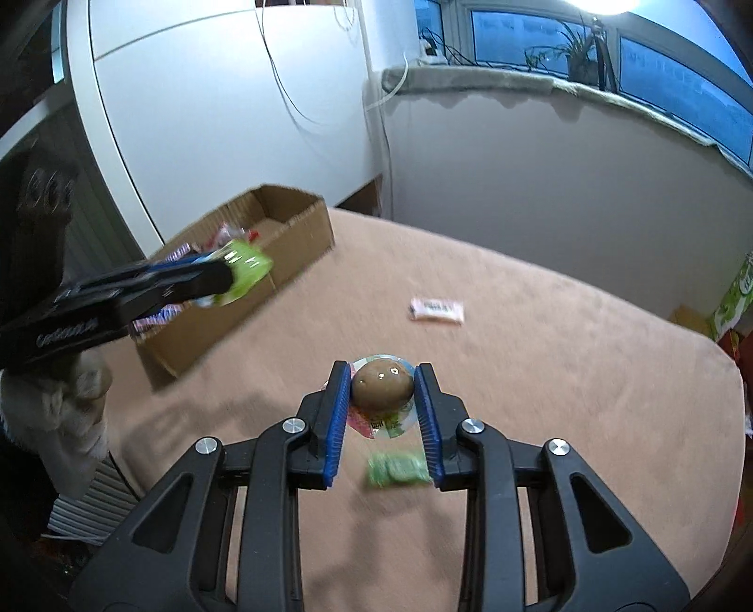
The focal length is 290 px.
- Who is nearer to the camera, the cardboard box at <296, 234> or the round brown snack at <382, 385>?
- The round brown snack
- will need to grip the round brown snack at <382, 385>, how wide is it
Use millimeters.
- Roughly 26 millimeters
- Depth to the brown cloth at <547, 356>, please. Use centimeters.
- Roughly 21.5 centimeters
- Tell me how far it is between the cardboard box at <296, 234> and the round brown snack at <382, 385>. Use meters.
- Roughly 0.230 meters
